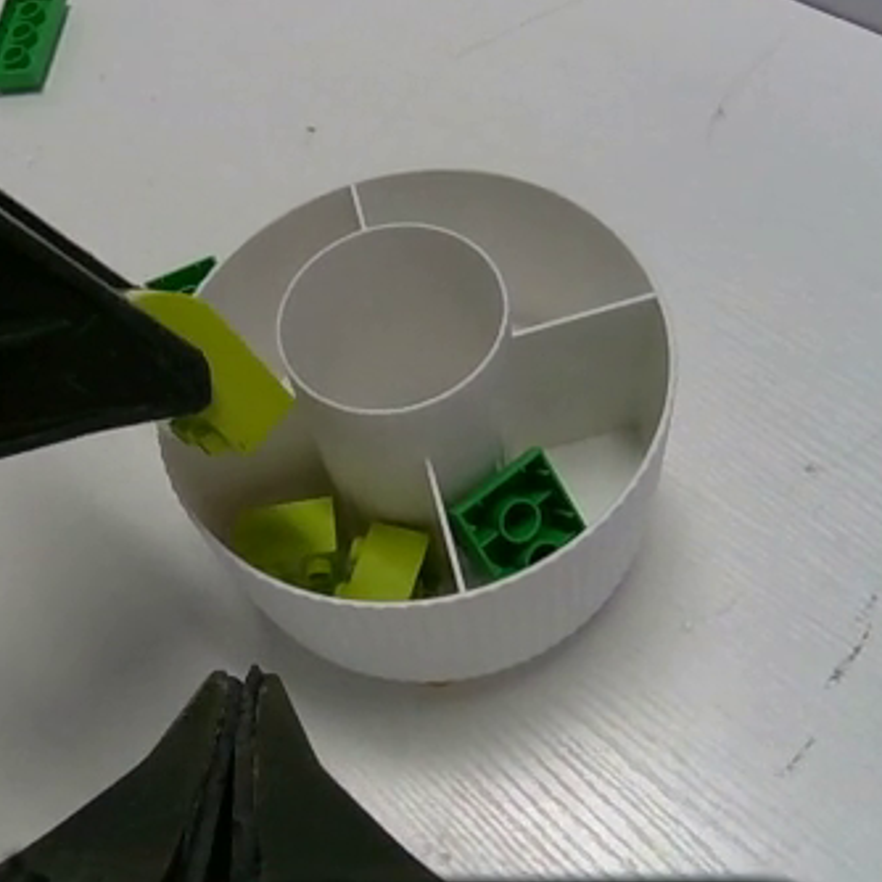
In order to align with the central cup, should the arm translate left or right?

right

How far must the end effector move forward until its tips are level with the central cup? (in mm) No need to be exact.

about 180 mm

